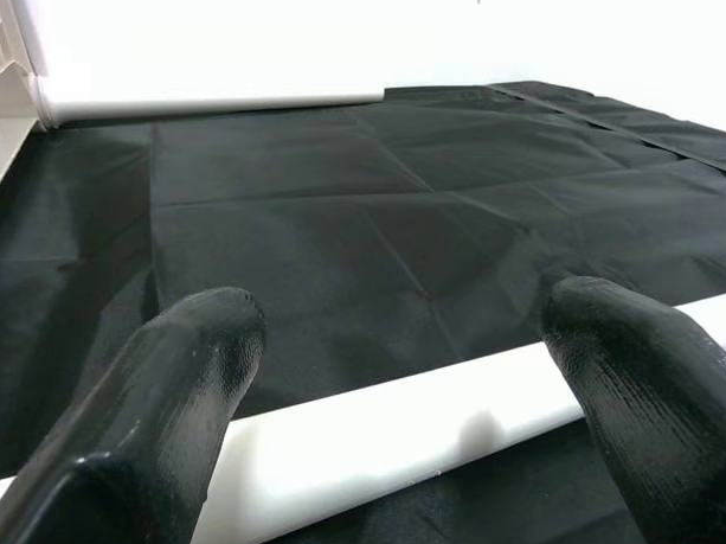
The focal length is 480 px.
true distance the point at (513, 248) to the point at (97, 178): 0.306 m
depth at the point at (513, 248): 0.290 m
depth reading for the point at (647, 174): 0.410 m
distance camera to the point at (319, 210): 0.324 m
depth at the point at (30, 203): 0.325 m
measured depth of the point at (198, 49): 0.546 m
camera depth of the point at (567, 162): 0.426 m
